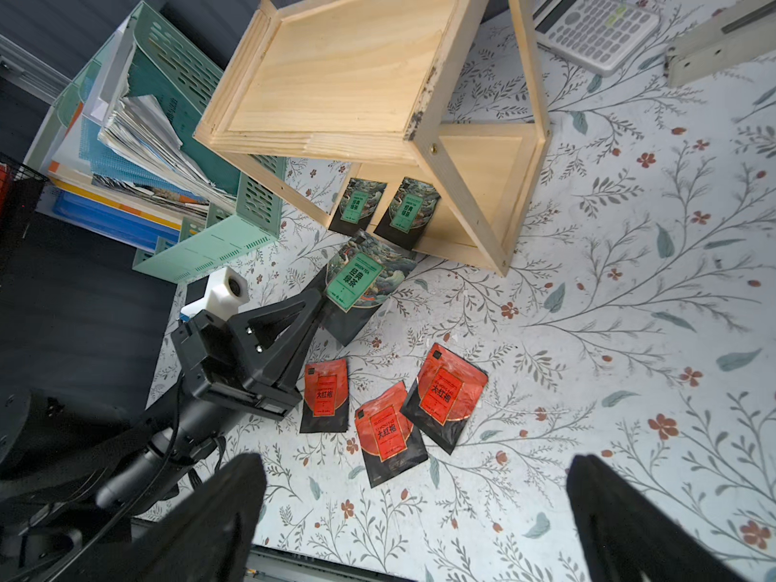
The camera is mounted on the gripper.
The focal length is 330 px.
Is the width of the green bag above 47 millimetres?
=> Yes.
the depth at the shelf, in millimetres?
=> 289
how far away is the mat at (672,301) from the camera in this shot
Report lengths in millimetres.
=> 301
